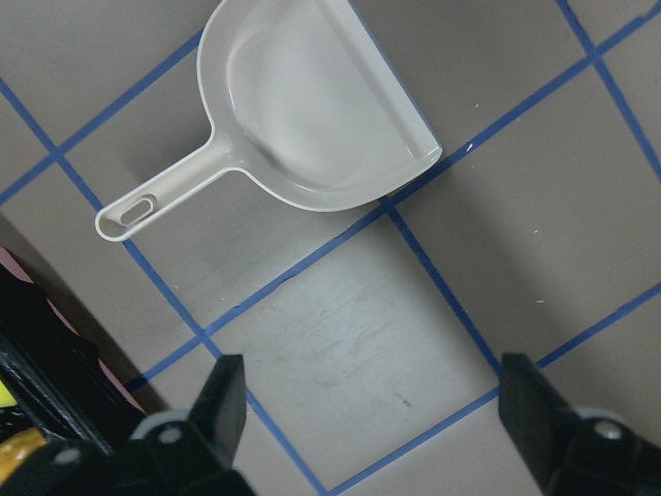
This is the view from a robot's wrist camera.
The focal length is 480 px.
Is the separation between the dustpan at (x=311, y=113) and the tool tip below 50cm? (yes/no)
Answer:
Yes
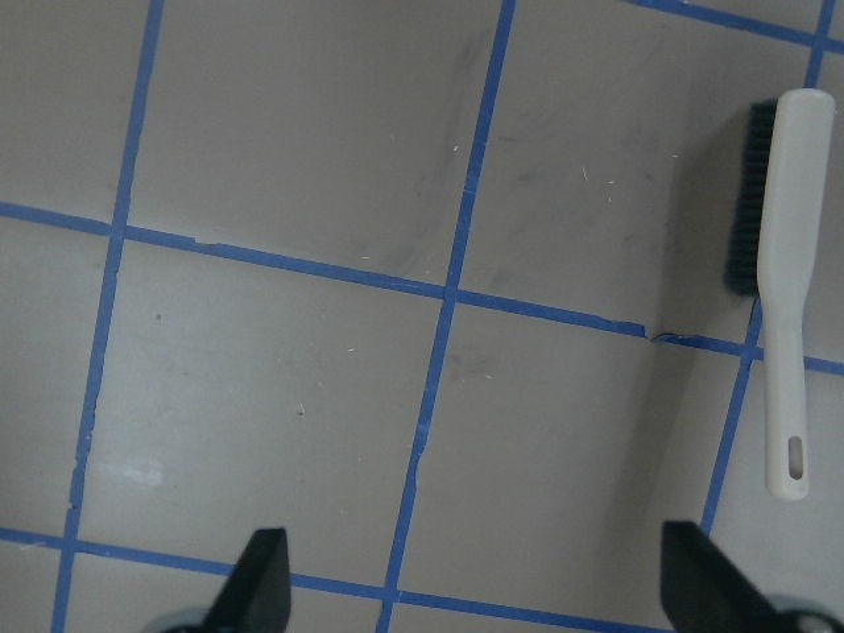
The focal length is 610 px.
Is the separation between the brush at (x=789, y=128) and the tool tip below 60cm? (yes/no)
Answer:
Yes
